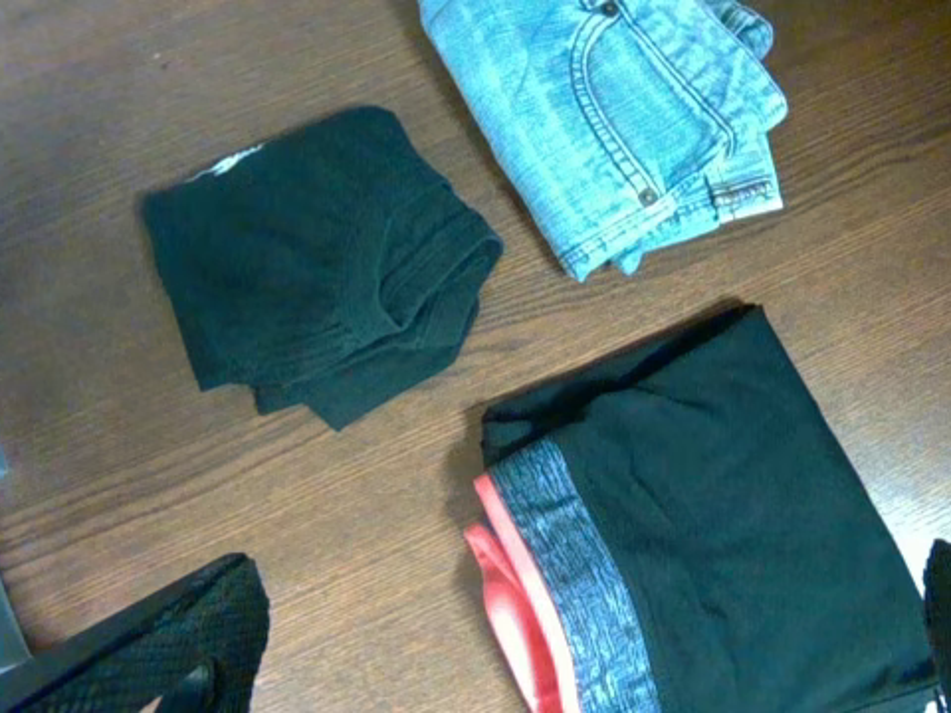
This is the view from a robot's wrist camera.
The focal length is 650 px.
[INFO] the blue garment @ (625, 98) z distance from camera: 353mm
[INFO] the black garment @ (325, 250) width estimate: 165mm
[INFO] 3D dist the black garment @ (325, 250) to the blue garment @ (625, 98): 181mm
